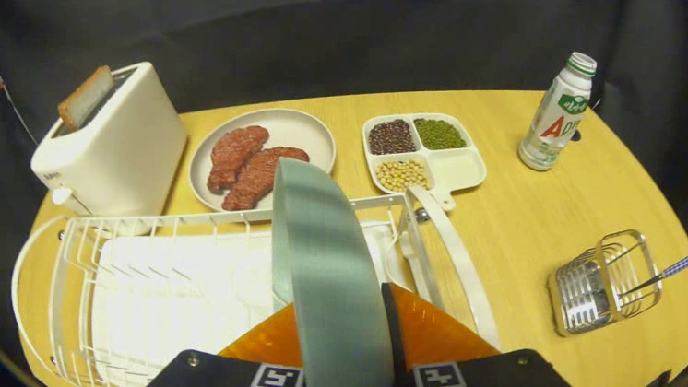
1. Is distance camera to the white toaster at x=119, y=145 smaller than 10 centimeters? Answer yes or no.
no
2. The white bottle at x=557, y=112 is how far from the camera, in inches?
12.4 inches
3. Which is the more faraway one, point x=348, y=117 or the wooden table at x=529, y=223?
point x=348, y=117
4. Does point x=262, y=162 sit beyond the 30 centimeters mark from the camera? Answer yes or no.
yes
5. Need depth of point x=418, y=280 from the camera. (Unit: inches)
11.4 inches
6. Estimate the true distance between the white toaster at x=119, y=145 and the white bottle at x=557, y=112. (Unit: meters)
0.553 meters
